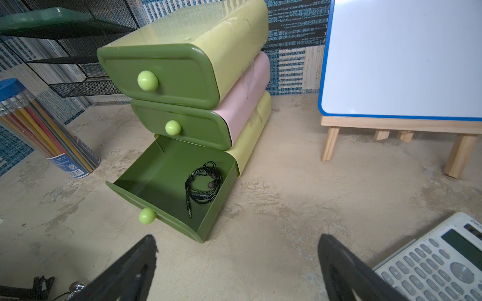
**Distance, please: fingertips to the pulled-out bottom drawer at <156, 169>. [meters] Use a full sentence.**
The gap from the gripper tips to the pulled-out bottom drawer at <156, 169> is around 0.340 meters.

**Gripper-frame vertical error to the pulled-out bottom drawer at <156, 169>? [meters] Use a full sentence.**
The gripper's vertical error to the pulled-out bottom drawer at <156, 169>, expressed in its own frame, is 0.120 meters down.

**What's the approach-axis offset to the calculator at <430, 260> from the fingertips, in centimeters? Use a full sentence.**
Depth-wise, along the approach, the calculator at <430, 260> lies in front of the fingers by 6.2 centimeters.

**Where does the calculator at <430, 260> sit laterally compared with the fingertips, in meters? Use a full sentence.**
For the fingers to line up with the calculator at <430, 260>, the hand should shift 0.224 meters to the right.

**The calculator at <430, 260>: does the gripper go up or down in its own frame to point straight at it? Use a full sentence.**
For pointing at the calculator at <430, 260>, the required vertical shift in gripper coordinates is down.

